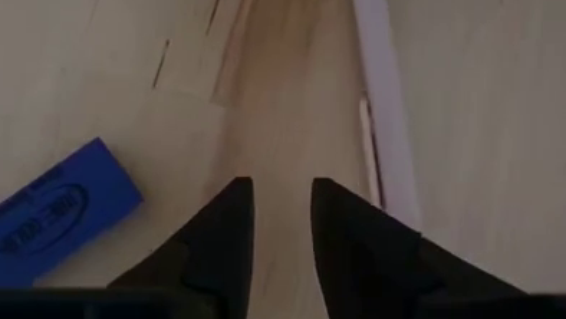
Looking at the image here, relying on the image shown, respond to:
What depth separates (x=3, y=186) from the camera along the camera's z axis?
11.7 centimetres

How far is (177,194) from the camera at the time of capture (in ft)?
0.413

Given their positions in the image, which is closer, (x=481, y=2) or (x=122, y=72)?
(x=122, y=72)

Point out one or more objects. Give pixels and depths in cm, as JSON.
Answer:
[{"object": "pencil", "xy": [377, 62], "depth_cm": 13.8}, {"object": "blue eraser", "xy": [43, 226], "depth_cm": 11.4}]

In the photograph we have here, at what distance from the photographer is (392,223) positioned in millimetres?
84

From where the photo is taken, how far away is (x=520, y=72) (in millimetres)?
147

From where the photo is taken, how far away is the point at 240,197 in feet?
0.302

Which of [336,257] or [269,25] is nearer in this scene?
[336,257]

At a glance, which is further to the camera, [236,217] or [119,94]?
[119,94]

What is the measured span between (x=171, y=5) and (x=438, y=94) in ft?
0.272

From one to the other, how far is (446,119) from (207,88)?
71 millimetres

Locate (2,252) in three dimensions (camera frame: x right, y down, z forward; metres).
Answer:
(-0.070, 0.023, 0.112)

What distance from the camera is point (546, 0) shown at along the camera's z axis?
0.493 feet

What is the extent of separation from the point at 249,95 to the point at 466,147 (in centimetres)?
6.7

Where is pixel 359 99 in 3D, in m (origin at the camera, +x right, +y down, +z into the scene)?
(0.022, -0.018, 0.137)

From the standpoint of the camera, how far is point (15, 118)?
118 millimetres

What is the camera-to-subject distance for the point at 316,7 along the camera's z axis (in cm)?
13.6

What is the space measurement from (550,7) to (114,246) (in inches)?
5.94
